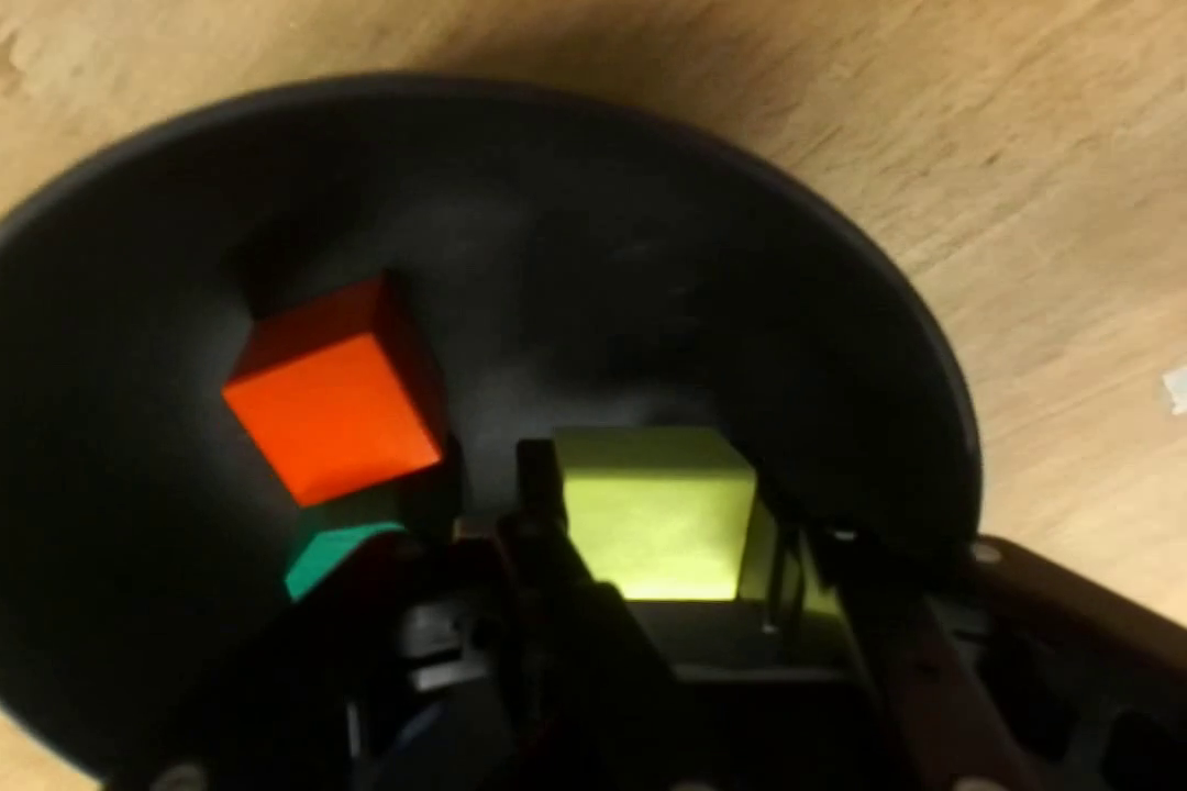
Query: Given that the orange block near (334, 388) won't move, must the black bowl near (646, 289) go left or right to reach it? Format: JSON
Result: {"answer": "left"}
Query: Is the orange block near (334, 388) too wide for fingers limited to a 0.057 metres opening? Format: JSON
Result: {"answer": false}
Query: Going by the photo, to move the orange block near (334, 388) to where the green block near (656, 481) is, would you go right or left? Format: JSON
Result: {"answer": "right"}
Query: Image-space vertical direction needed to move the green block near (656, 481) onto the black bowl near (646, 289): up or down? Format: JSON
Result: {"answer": "up"}
